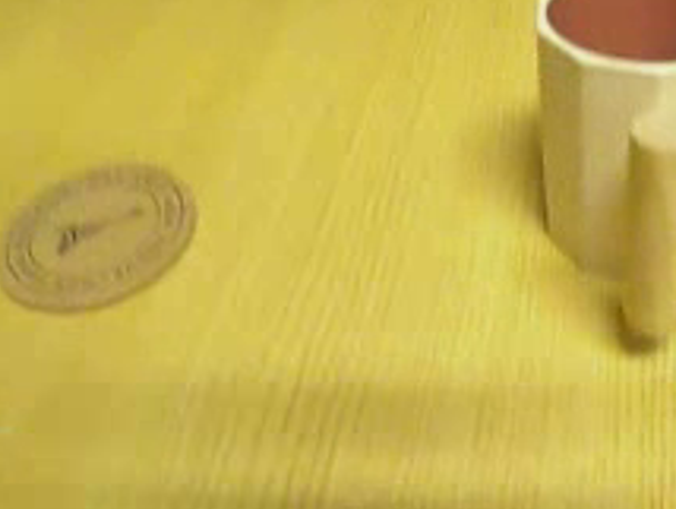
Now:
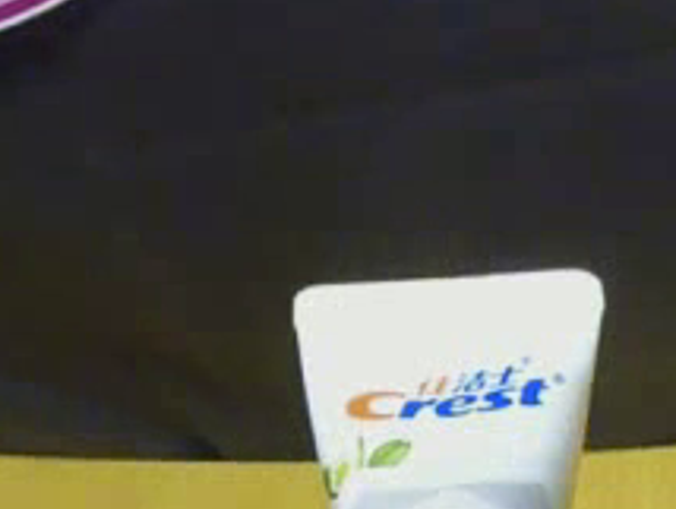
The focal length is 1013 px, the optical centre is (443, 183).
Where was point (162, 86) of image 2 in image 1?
out of view
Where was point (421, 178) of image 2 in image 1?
out of view
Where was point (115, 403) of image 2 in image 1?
out of view
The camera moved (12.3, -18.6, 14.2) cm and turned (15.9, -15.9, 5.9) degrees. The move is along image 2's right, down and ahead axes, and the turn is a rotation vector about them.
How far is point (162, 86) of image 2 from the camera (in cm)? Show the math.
Same point in image 1: out of view, so can't triangulate
Estimated depth ≈ 37.8 cm
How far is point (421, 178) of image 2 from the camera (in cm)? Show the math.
Same point in image 1: out of view, so can't triangulate
Estimated depth ≈ 38.3 cm
